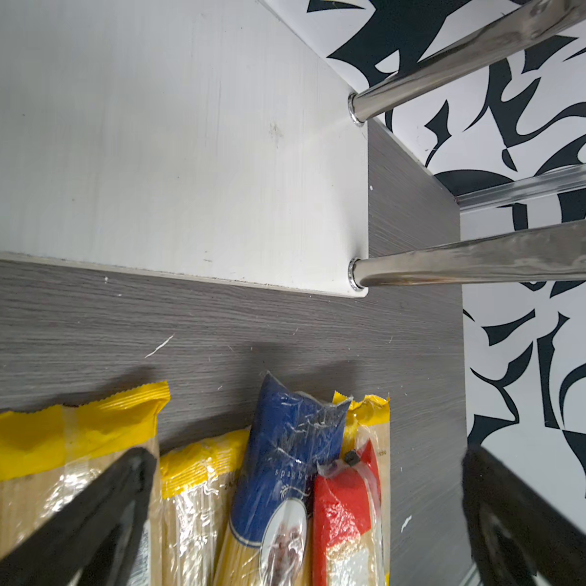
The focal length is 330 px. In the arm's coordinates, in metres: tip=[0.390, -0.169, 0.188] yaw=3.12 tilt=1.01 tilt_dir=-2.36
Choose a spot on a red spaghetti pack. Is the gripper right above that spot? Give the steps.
Red spaghetti pack: at (347, 503)
Where the gripper would land: (109, 407)
Error right in the picture ~ 0.147 m
Error up in the picture ~ -0.074 m
Picture right, in the arm's axes = (cos(yaw), sin(yaw)) = (cos(3.12), sin(3.12)) = (-1.000, 0.022)
Picture up, in the arm's axes = (-sin(yaw), cos(yaw)) = (-0.022, -1.000)
Move = error right * picture right + error up * picture up = 0.147 * (-1.000, 0.022) + (-0.074) * (-0.022, -1.000) = (-0.145, 0.077) m
Goal = tip + move = (0.390, -0.169) + (-0.145, 0.077) = (0.245, -0.092) m
Length of the move = sqrt((-0.145)**2 + 0.077**2) = 0.164 m
Lined up (within 0.02 m)? 0.164 >= 0.02, so no
